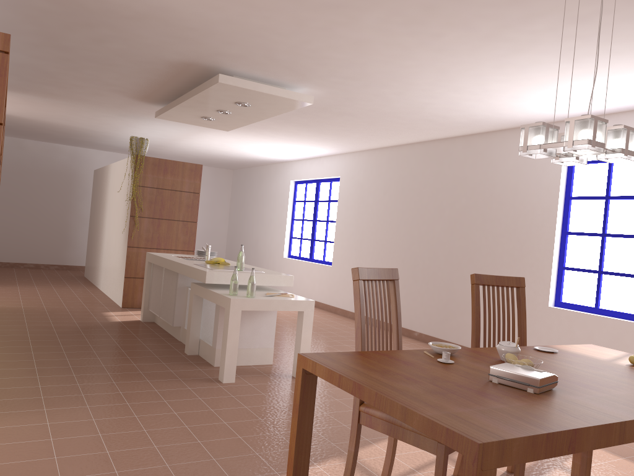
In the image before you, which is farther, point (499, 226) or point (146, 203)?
point (146, 203)

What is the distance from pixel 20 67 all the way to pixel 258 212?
6453 millimetres

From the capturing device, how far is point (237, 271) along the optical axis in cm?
481

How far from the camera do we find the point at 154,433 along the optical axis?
120 inches

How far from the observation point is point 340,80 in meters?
4.62

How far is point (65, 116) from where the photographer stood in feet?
25.2

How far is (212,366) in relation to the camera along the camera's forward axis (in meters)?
4.62

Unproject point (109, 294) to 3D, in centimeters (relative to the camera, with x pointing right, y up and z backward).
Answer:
(-302, -82, -798)

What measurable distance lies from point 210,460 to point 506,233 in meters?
4.09

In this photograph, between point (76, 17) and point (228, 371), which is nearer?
point (76, 17)

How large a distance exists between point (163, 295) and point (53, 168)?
657cm

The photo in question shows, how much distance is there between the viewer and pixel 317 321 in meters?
7.51

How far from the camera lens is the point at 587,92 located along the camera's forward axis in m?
4.30

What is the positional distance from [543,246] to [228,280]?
3064 mm

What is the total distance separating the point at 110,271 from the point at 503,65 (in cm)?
625

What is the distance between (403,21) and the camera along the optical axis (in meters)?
3.27

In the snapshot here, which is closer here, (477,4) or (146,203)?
(477,4)

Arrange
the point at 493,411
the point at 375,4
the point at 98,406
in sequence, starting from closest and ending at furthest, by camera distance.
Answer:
the point at 493,411 < the point at 375,4 < the point at 98,406

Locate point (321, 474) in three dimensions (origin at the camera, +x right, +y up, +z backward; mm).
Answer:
(20, -1177, -2736)

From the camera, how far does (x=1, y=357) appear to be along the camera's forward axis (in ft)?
14.1

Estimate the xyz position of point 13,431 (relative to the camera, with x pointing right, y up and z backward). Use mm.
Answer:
(-1610, -1022, -2911)

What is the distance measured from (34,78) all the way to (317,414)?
14.6 feet

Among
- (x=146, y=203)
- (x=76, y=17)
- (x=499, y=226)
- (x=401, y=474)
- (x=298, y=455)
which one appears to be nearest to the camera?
(x=298, y=455)
